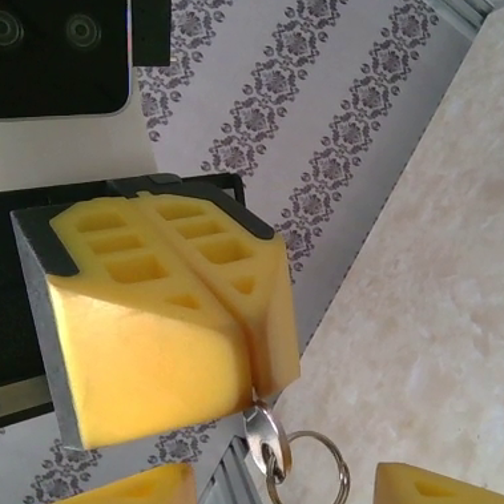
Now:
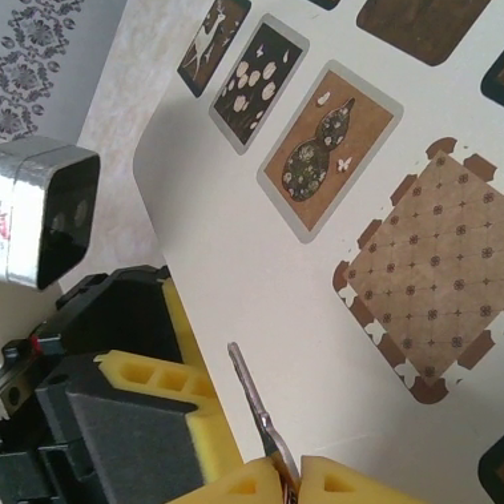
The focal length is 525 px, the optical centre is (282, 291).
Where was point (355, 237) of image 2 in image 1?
out of view
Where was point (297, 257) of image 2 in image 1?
out of view
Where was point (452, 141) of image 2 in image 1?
out of view
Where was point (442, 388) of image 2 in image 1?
out of view
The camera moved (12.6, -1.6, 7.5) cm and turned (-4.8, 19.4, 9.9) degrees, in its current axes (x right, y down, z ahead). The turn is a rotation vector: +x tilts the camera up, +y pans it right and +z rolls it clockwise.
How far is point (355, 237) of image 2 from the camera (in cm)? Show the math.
Match in image 1: out of view, so can't triangulate
Depth ~ 11.4 cm
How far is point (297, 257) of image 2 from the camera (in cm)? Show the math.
Match in image 1: out of view, so can't triangulate
Depth ~ 12.8 cm
